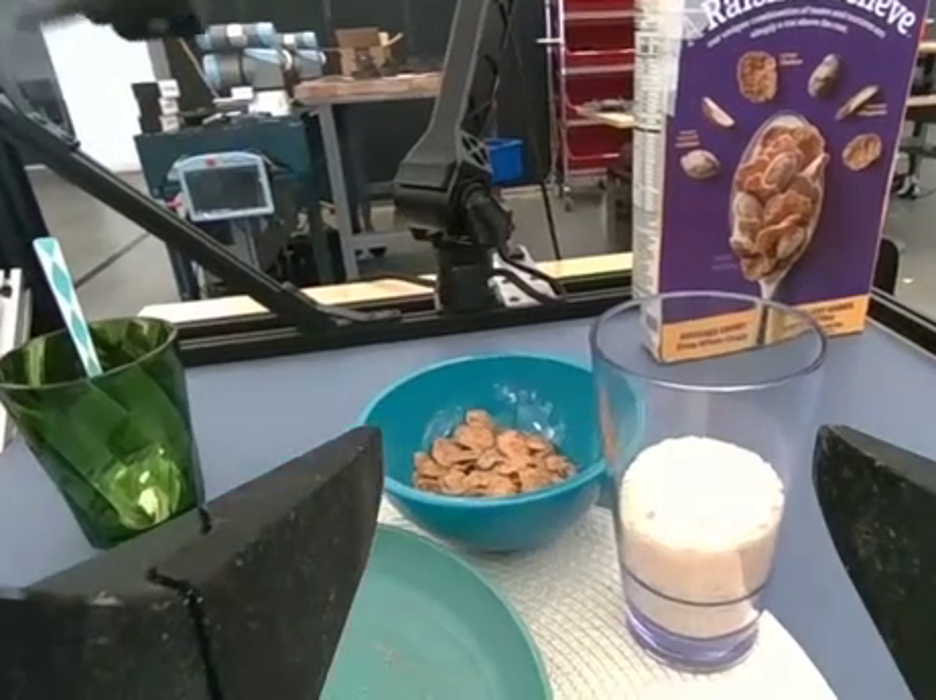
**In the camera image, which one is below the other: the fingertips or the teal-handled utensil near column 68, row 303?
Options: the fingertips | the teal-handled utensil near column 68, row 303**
the fingertips

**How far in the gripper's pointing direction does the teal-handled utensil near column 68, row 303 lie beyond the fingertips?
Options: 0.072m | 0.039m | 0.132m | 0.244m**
0.244m

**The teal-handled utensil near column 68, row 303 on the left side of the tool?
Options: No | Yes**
Yes

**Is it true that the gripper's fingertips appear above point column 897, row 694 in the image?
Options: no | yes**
yes

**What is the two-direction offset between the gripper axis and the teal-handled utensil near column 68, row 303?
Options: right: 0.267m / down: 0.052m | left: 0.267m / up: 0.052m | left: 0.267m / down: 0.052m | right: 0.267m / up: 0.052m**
left: 0.267m / down: 0.052m

